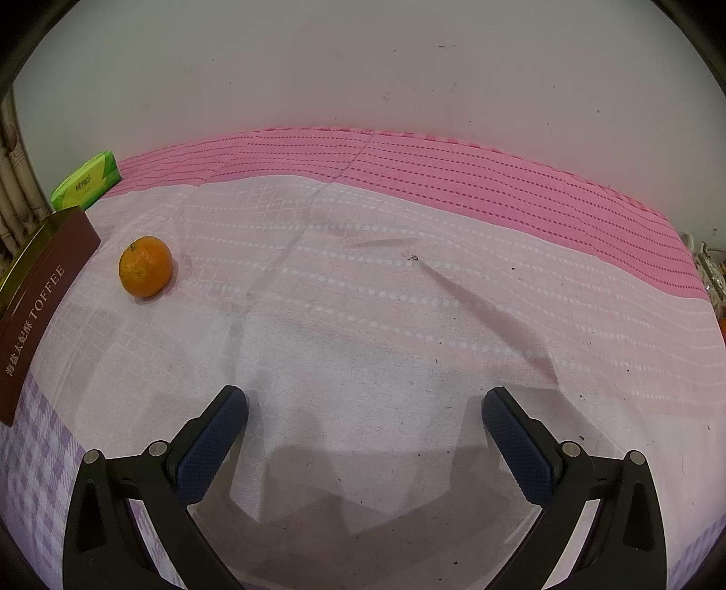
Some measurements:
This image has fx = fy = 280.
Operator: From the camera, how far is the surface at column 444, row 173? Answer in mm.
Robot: 228 mm
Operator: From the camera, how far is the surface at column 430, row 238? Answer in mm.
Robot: 160 mm
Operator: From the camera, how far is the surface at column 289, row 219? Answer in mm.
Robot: 180 mm
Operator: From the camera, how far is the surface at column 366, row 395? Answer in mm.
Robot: 112 mm
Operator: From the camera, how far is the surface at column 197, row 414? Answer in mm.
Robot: 104 mm
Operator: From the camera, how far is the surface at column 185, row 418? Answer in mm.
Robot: 102 mm
